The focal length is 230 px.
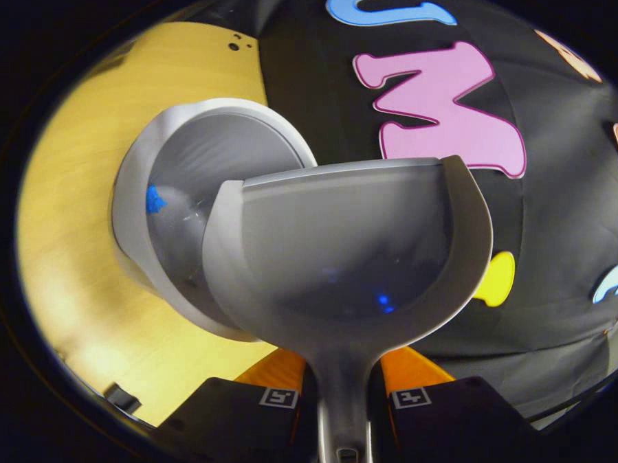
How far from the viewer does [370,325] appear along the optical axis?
12.4 cm

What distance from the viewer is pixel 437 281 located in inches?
5.11

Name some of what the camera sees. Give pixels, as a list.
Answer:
- small blue scrap (154, 199)

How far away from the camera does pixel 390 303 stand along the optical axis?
5.37 inches

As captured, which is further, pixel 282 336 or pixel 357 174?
pixel 357 174

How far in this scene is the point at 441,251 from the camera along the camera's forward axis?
0.444 feet

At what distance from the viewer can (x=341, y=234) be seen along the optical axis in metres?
0.159

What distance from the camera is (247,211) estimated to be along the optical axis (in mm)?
184

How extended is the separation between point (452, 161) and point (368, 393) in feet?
0.622

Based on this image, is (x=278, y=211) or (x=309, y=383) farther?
(x=278, y=211)

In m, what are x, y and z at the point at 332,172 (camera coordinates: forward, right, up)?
(0.167, 0.017, 0.053)

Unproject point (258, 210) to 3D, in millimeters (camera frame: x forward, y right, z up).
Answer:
(182, -43, 20)

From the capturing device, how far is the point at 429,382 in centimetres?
6.3

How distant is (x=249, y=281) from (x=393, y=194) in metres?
0.133

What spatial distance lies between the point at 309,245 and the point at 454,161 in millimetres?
141

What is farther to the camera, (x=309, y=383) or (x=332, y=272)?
(x=332, y=272)

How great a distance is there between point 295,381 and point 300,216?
12.9 centimetres

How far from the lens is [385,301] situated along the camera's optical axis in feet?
0.452
